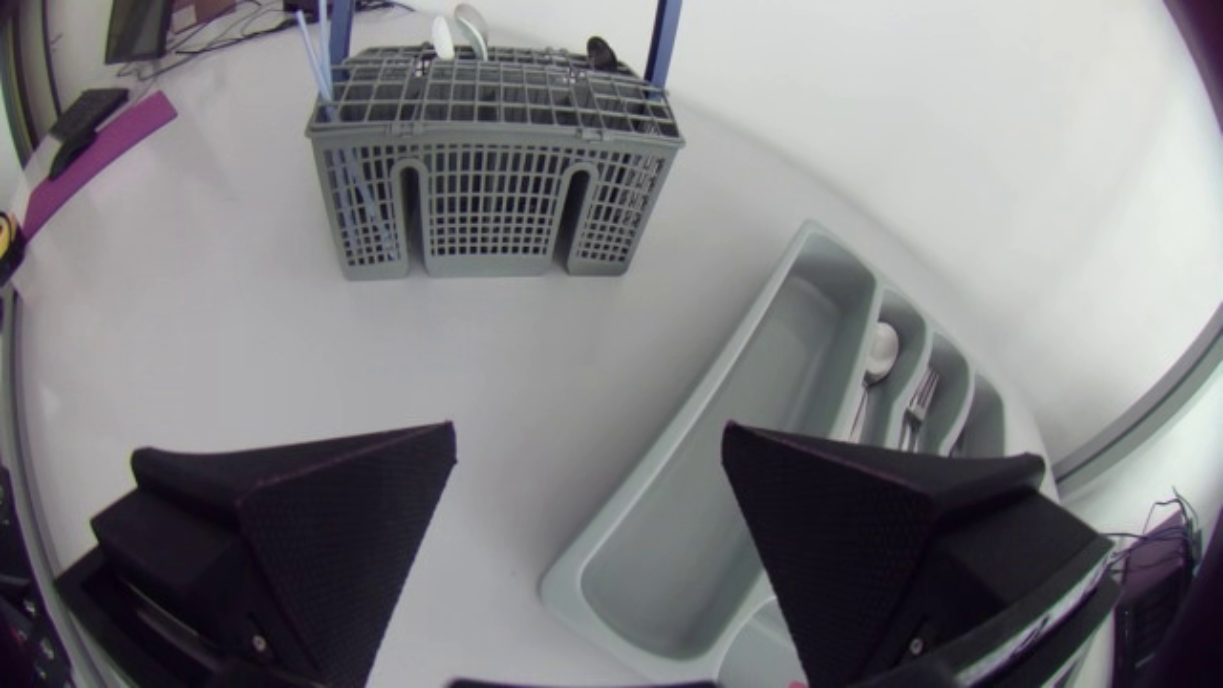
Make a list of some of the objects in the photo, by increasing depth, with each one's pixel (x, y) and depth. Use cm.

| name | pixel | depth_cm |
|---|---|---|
| gray cutlery tray | [667, 578] | 19.8 |
| gray dishwasher cutlery basket | [507, 163] | 22.7 |
| silver spoon | [471, 23] | 24.3 |
| silver fork | [922, 398] | 30.9 |
| silver spoon | [883, 352] | 31.5 |

